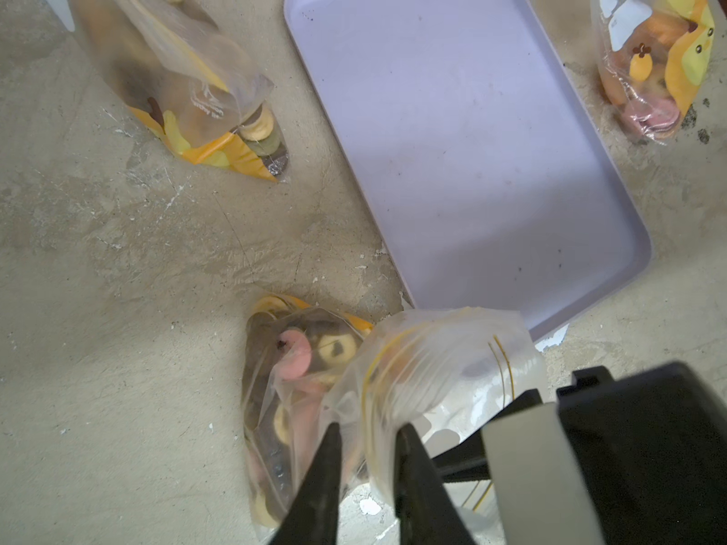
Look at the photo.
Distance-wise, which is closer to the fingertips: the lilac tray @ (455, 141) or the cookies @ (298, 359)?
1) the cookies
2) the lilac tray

1

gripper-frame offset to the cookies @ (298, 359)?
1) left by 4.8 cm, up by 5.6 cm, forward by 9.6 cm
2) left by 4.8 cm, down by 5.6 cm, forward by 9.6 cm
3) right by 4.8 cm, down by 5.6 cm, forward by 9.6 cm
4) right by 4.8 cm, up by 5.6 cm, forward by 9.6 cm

2

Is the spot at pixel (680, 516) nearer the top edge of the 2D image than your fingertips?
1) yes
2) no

2

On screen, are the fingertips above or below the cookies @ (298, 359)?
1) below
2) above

1

